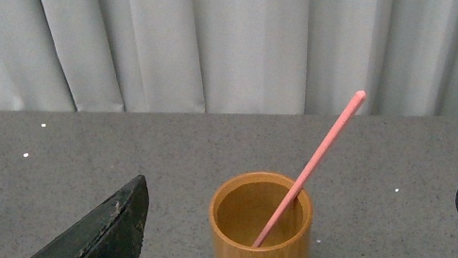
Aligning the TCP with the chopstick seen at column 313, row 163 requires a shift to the right.
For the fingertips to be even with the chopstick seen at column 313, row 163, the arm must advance 15.0 centimeters.
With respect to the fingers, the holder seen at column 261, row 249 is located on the left.
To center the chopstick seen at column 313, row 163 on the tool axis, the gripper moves 2.9 centimeters right and 11.6 centimeters down.
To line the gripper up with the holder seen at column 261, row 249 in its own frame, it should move 1.0 centimeters left and 15.0 centimeters down.
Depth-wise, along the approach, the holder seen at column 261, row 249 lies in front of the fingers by 9.8 centimeters.
